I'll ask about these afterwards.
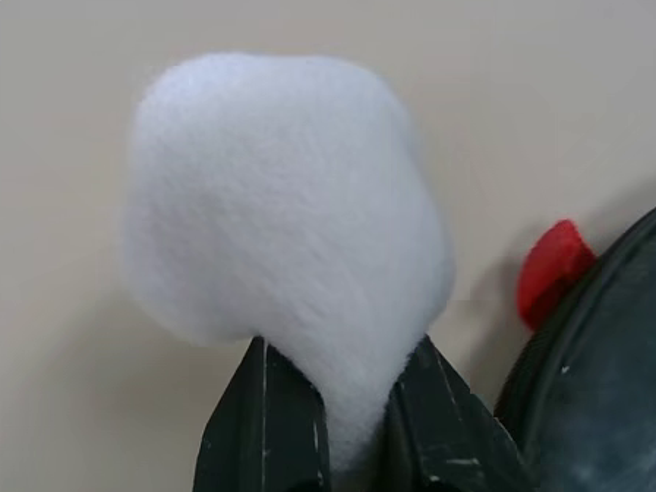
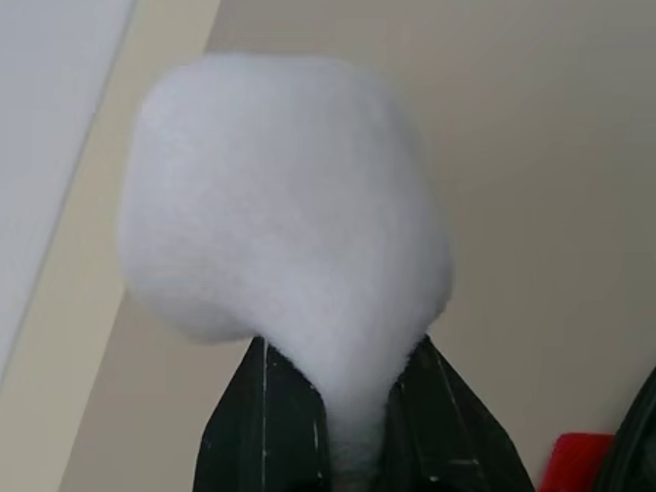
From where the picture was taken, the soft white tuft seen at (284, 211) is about 7.0 centimeters away.
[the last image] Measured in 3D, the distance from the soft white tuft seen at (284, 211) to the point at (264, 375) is 2.0 centimeters.
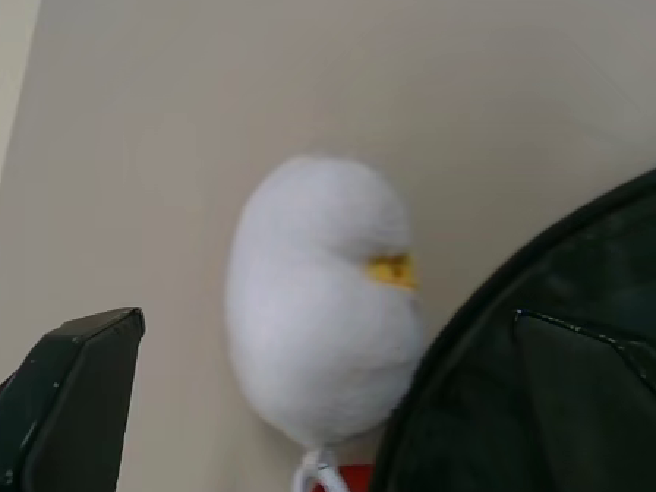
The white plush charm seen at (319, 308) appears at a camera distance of 11.2 centimeters.
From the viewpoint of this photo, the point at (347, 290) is 11.4 centimeters away.
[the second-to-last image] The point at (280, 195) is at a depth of 7.1 centimeters.
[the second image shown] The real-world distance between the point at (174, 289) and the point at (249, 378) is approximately 2.0 centimeters.
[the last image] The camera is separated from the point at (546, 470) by 9.8 centimeters.
